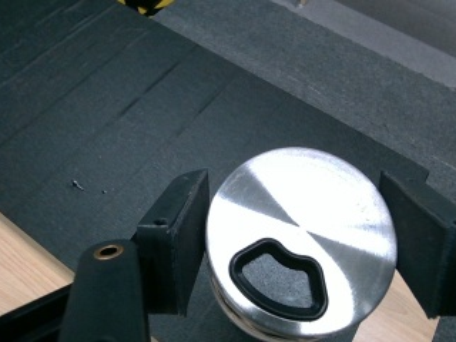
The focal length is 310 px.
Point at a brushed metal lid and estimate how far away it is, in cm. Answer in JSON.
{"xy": [301, 230], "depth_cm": 8.7}
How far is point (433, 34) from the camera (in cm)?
186.5
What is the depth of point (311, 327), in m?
0.077
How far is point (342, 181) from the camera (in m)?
0.093
